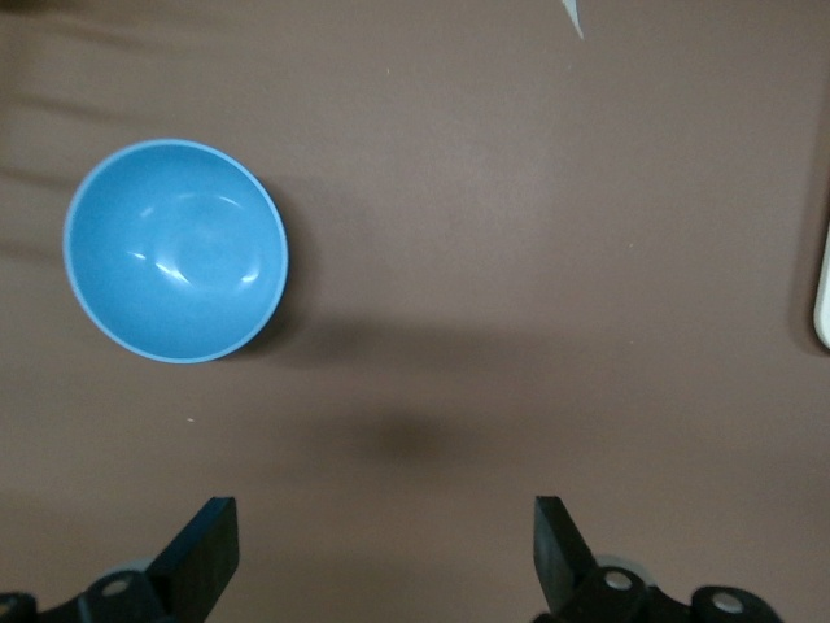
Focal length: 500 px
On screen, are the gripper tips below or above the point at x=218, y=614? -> above
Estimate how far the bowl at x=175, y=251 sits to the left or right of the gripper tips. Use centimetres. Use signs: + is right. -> -15.5
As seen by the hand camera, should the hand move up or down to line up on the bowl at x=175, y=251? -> up
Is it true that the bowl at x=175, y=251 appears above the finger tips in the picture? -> yes
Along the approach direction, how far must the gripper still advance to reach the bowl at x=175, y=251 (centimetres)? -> 18.4
